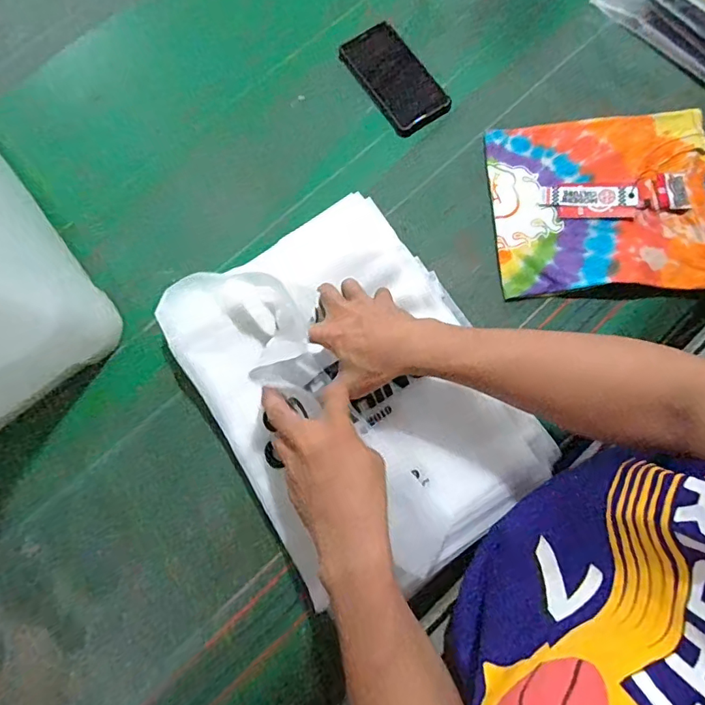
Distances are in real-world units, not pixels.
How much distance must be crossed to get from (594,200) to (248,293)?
413 mm

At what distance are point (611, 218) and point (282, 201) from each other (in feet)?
1.356

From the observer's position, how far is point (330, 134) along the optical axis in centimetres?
63.9

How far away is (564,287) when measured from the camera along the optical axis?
530mm

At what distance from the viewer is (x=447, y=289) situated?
57.5cm

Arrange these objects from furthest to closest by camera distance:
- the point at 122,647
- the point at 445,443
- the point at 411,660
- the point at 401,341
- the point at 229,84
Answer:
the point at 229,84 > the point at 122,647 > the point at 445,443 > the point at 401,341 > the point at 411,660

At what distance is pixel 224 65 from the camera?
688 millimetres

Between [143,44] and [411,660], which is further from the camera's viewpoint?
[143,44]

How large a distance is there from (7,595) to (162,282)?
0.366m

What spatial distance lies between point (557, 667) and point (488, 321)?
0.352 m

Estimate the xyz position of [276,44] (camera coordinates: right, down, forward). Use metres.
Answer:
(-0.100, -0.433, 0.671)

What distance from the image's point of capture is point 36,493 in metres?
0.613

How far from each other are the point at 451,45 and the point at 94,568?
0.767 metres

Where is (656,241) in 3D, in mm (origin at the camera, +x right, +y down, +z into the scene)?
(354, -130, 511)

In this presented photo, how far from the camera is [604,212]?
52.9 cm

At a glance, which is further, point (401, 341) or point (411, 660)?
point (401, 341)

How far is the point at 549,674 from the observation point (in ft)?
0.940

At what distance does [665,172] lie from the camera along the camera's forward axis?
1.703 ft

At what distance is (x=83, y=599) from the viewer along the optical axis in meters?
0.593

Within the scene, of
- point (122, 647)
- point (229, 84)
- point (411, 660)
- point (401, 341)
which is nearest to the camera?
point (411, 660)

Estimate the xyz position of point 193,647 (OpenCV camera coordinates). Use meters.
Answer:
(-0.160, 0.306, 0.575)

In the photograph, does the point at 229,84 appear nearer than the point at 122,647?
No

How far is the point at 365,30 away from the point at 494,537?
652 millimetres
